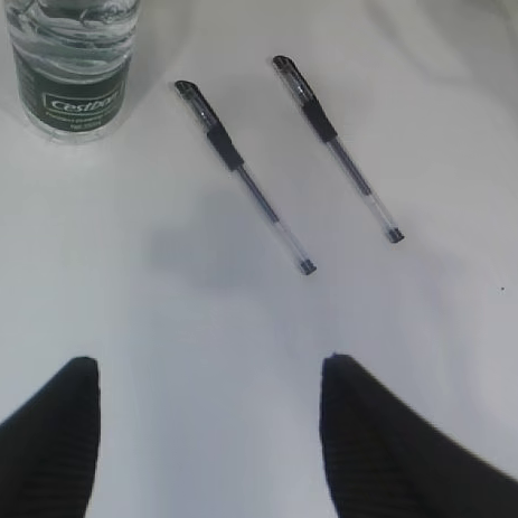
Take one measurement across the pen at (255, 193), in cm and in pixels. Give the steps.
Physical span ≈ 15.0 cm
Edges: (181, 80), (308, 274)
Span in the image = √((308 − 181)² + (274 − 80)²) = 232 px
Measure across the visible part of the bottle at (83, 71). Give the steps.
Physical span ≈ 5.4 cm
Edges: (17, 71), (128, 71)
Span in the image = 128 − 17 = 111 px
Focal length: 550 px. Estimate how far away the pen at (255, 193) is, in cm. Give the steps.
Distance from the camera = focal length × physical span / span in the image = 550 × 15.0 / 232 = 35.6 cm
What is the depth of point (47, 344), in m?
0.308
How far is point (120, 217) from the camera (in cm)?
33.4
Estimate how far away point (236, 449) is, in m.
0.318
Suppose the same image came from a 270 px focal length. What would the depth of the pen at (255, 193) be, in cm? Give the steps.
Distance from the camera = focal length × physical span / span in the image = 270 × 15.0 / 232 = 17.5 cm
